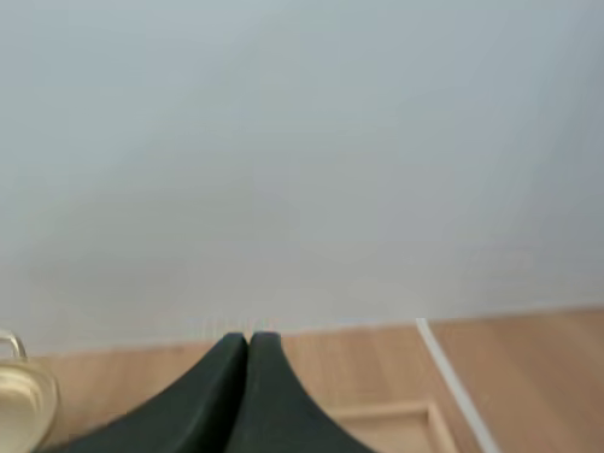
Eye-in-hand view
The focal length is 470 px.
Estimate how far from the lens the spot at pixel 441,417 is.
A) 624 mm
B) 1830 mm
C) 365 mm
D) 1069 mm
C
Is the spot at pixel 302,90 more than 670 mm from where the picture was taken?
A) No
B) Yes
A
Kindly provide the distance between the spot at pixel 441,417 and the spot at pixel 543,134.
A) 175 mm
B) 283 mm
B
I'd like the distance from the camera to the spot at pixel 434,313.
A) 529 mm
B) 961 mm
A
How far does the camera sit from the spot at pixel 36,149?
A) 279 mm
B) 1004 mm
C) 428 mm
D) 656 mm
C
